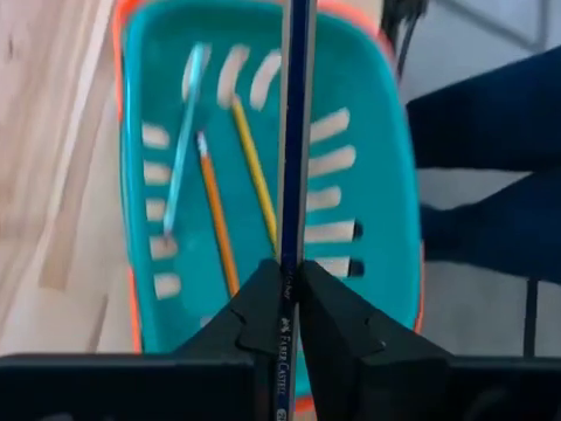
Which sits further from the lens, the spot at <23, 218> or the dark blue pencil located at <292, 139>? spot at <23, 218>
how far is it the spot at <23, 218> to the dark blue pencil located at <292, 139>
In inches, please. 8.9
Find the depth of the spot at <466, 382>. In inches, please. 1.5
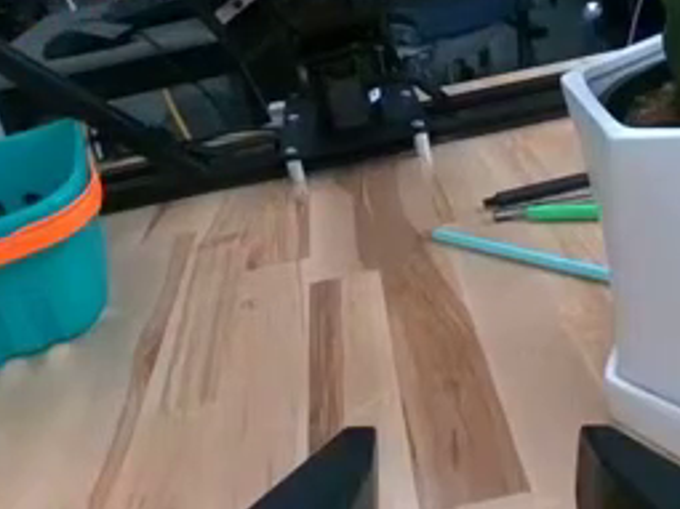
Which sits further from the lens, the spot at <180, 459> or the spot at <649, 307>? spot at <180, 459>
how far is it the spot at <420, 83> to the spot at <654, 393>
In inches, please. 18.2
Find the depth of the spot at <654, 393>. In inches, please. 12.7
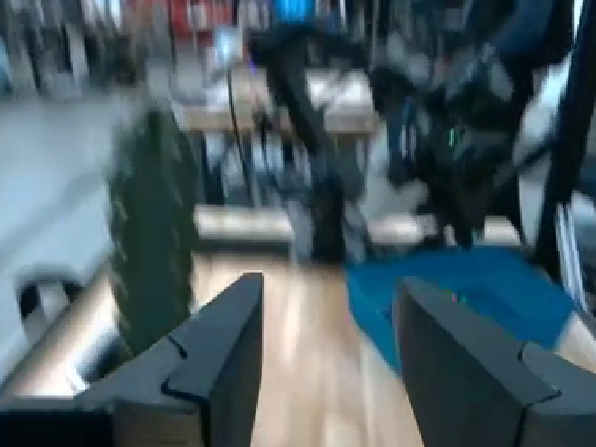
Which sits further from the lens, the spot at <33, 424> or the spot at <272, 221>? spot at <272, 221>
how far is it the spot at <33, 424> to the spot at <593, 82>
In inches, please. 32.7
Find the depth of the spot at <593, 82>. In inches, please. 28.1
